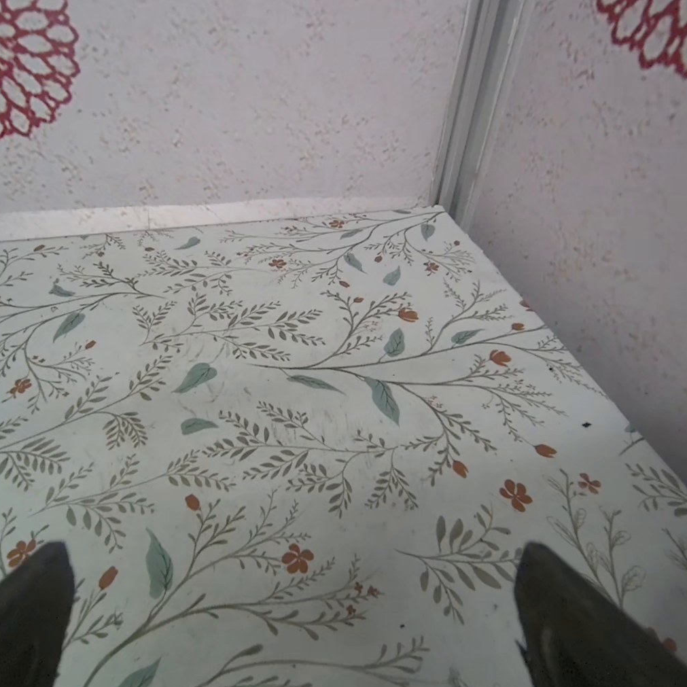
Operator: After a 0.41 metres push forward along its pointing axis, is the end effector still shy of the fabric at (x=293, y=420)?
Robot: no
